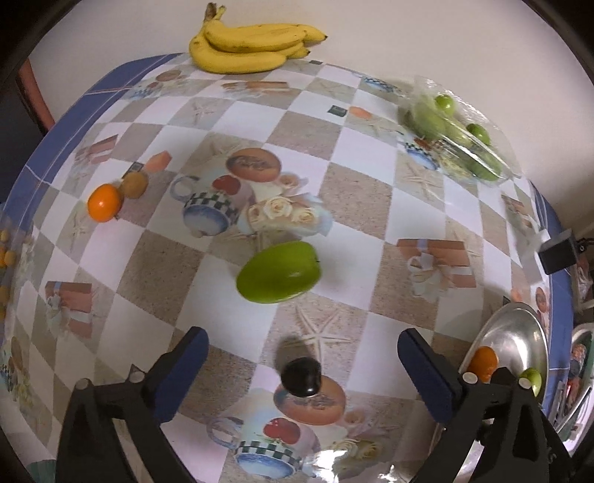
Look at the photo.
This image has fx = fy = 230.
If the orange seen at (108, 208) and the green mango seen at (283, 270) swapped places, on which side of the green mango would the orange seen at (108, 208) then be in the image, left or right?
a. right
b. left
Answer: a
To close the gap between the green mango and the orange seen at (108, 208) by moving only the green mango, which way should the arm slide it in the image, left or right?
a. right
b. left
Answer: b
